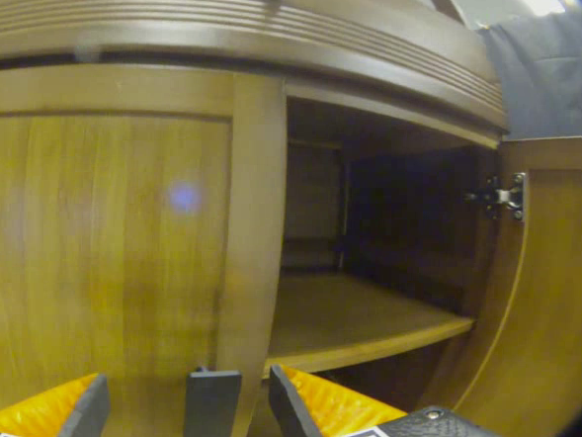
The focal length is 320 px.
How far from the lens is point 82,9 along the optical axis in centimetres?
12.9

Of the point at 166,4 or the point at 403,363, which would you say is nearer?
the point at 166,4

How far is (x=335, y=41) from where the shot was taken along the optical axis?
206mm

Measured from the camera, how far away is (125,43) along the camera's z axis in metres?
0.146

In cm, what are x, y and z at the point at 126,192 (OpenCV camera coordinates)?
(-8.8, -1.7, 15.3)

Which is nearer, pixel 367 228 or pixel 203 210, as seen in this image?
pixel 203 210

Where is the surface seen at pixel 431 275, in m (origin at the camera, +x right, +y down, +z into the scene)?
(0.206, 0.087, 0.415)

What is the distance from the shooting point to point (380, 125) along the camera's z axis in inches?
11.56

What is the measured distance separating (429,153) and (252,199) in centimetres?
34.7

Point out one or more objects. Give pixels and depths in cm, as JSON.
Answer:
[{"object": "dark upright handle", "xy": [209, 424], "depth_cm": 16.8}, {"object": "inner shelf", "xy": [353, 321], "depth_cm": 33.3}]

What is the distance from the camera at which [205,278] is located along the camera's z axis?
0.179 meters

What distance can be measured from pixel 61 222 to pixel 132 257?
0.047 m

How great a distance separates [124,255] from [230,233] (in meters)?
0.063

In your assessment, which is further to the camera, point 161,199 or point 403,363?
point 403,363

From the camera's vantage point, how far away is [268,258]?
194 millimetres

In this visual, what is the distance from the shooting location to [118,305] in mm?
159

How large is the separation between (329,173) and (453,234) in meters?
0.299

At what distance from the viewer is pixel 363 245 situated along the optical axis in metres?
0.584
